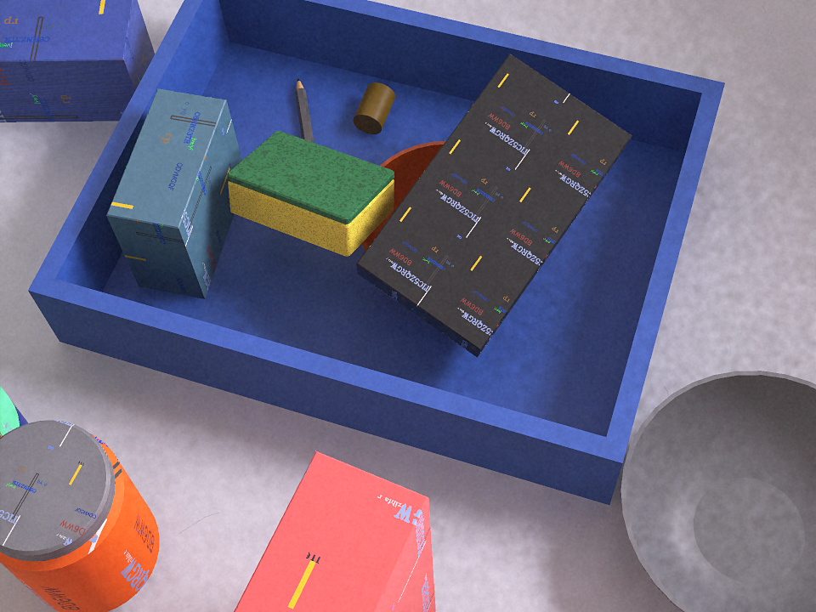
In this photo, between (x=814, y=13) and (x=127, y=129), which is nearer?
(x=127, y=129)

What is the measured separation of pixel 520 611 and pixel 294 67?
464 mm

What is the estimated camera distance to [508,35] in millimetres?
918

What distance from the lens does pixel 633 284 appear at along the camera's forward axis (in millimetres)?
898

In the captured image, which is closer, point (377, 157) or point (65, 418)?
point (65, 418)

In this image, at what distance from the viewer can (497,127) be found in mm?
837

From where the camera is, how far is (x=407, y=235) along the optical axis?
824mm

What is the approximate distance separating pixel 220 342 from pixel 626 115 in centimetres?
35.1

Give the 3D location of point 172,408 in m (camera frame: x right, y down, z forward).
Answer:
(-0.162, 0.071, 0.868)

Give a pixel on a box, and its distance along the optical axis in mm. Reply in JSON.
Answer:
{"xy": [177, 194], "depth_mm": 833}

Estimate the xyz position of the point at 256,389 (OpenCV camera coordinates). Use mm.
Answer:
(-102, 57, 852)

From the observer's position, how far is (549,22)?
101.9cm

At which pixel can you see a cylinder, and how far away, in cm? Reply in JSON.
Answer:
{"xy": [374, 108], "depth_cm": 95.2}

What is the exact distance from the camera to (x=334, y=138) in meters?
0.969

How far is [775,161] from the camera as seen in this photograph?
3.107ft

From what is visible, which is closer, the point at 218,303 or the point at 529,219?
the point at 529,219

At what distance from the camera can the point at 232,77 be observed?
1000mm

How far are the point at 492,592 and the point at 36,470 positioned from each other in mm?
291

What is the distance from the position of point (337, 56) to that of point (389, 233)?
0.225 metres
